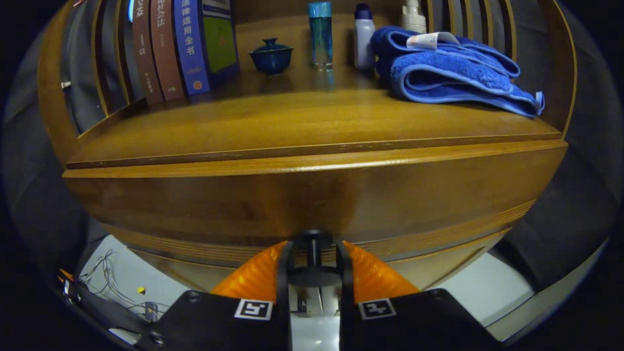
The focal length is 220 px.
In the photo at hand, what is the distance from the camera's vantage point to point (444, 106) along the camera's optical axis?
0.152m

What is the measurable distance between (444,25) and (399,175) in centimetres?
41.3

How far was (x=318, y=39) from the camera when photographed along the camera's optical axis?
27.6cm

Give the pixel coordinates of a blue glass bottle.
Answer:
[320, 36]

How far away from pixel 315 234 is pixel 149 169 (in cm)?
11.8

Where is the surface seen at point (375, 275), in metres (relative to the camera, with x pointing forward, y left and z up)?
(0.093, -0.031, -0.057)

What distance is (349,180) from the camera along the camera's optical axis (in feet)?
0.354

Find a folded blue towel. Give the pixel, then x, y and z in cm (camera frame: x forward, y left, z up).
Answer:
[451,72], at (13.1, -11.5, 9.5)

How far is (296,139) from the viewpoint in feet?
0.387

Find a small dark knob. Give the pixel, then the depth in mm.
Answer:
(312, 252), 124 mm

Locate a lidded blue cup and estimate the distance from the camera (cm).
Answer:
[271, 56], 26.9 cm

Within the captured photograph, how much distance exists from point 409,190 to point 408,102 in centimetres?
9.7

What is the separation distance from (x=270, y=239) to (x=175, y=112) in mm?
187

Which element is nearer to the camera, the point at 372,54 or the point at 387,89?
the point at 387,89

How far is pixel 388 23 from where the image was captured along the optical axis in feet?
1.046

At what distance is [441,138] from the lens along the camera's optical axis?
0.108 metres

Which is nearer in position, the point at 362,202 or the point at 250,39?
the point at 362,202

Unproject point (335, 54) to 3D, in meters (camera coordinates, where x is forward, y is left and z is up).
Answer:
(0.368, -0.046, 0.276)

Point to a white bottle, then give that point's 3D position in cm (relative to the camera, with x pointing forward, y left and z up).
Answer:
(363,37), at (27.0, -8.1, 25.0)

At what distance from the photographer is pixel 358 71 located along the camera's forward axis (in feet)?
0.945

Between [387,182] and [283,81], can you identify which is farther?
[283,81]

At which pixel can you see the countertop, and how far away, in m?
(299, 117), 0.144 m

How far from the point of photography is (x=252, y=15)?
29.9 centimetres
